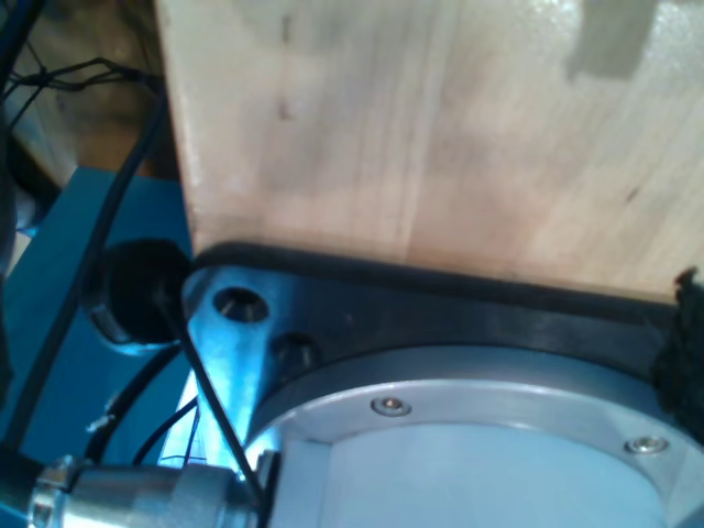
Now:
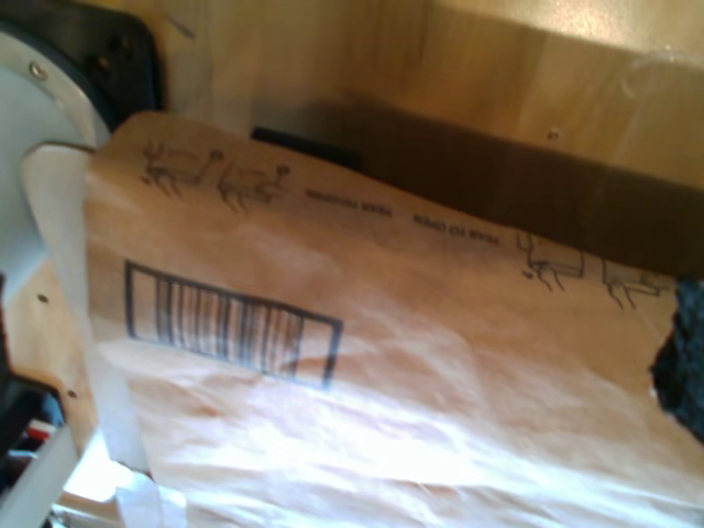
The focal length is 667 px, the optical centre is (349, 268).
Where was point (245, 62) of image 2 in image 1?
out of view
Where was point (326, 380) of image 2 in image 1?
out of view
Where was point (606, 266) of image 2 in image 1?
out of view
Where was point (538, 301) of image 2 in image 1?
out of view
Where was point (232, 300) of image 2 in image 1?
out of view
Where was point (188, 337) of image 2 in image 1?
out of view
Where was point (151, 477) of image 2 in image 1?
out of view
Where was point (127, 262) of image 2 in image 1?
out of view
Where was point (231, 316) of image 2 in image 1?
out of view
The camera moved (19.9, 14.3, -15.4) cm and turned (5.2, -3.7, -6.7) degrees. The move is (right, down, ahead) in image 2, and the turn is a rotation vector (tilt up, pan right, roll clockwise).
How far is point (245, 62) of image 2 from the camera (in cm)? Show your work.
In image 1: out of view, so can't triangulate
Depth: about 27.8 cm
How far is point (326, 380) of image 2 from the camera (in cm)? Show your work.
In image 1: out of view, so can't triangulate
Depth: about 23.3 cm
